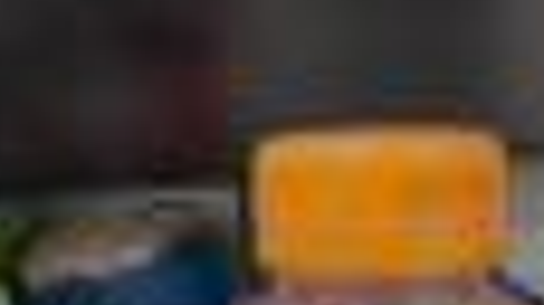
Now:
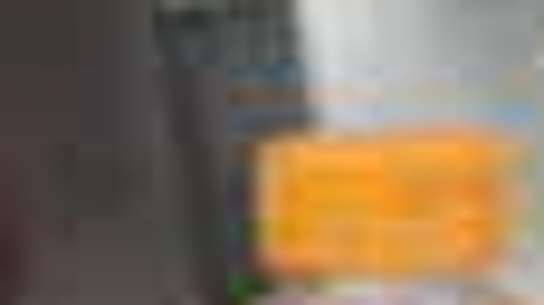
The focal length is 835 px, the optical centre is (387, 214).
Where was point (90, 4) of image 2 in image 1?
out of view
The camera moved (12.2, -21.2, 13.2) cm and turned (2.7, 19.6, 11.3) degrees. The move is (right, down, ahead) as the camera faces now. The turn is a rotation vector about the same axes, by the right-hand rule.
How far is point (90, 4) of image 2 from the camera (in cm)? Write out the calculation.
In image 1: out of view, so can't triangulate
Estimated depth ≈ 34.0 cm
